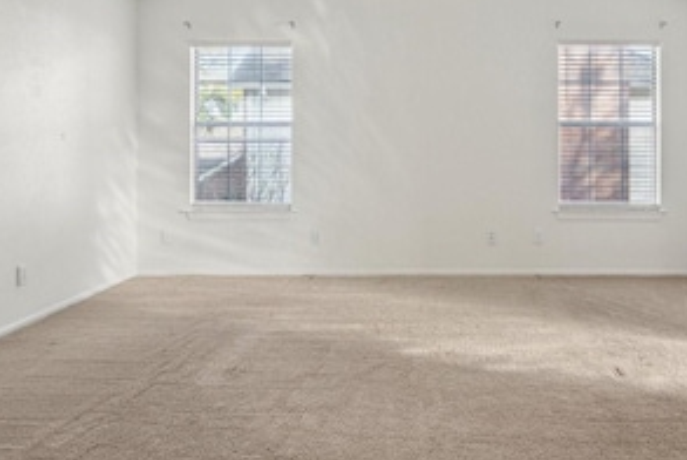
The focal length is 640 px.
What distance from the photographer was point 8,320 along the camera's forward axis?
15.4ft

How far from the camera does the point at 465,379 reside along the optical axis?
334cm

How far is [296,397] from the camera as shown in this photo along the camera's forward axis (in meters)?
3.26

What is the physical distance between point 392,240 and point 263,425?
10.2 ft

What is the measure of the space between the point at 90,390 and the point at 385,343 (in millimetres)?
1518

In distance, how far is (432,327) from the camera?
4288 mm

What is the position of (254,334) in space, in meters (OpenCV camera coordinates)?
(-0.50, 0.62, 4.36)

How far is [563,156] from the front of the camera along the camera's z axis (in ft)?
18.2

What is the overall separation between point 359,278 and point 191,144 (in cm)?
196

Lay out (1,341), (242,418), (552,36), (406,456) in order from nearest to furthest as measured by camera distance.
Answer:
(406,456)
(242,418)
(1,341)
(552,36)

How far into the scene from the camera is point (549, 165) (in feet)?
18.2

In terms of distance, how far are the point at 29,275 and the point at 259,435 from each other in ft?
8.83

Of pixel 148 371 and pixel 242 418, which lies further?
pixel 148 371

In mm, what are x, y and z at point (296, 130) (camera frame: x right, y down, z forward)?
(-375, -924, 5952)

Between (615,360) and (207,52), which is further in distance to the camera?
(207,52)

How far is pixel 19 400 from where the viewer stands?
11.4ft

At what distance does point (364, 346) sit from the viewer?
3989 mm

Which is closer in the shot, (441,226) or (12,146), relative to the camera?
(12,146)

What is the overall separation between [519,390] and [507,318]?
1.30 metres

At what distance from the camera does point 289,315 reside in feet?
15.7

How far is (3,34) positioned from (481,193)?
3.70 meters

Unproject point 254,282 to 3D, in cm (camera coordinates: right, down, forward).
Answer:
(-69, 41, 586)

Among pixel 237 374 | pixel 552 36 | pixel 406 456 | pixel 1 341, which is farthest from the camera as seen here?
pixel 552 36
